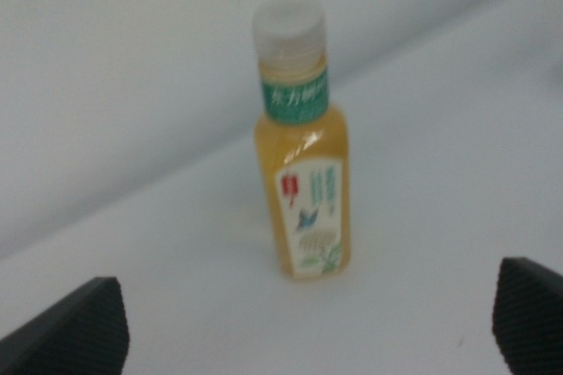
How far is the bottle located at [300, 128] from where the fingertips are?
18.2 centimetres
